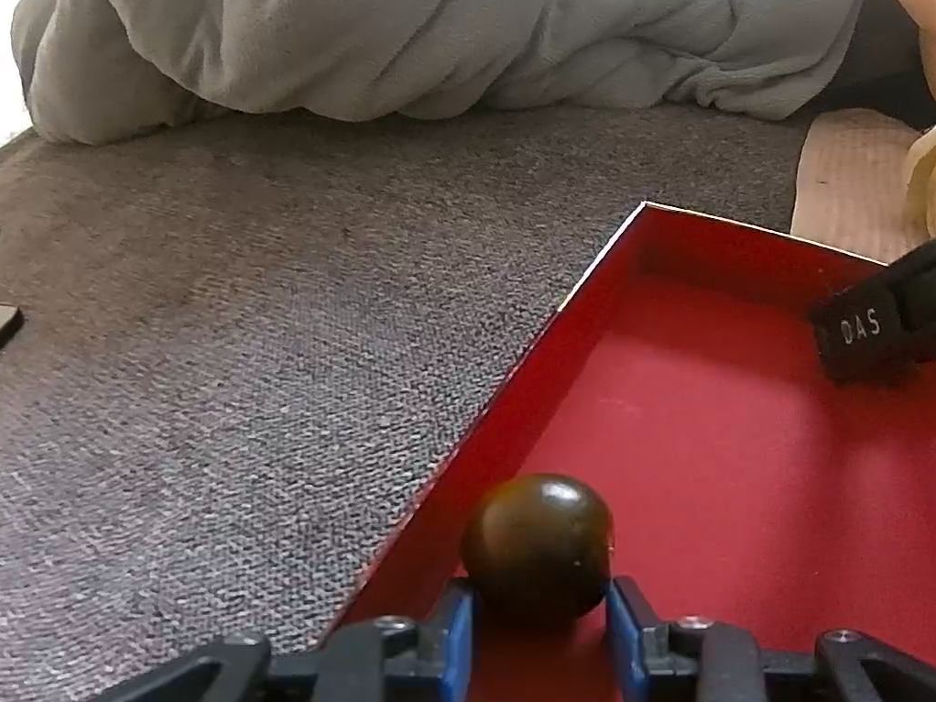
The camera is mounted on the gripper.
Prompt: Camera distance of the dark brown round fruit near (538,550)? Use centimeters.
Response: 14.6 cm

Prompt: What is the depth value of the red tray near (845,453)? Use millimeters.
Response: 207 mm

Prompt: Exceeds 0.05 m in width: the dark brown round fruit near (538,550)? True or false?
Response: false

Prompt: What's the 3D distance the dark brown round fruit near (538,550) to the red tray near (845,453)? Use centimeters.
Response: 12.0 cm

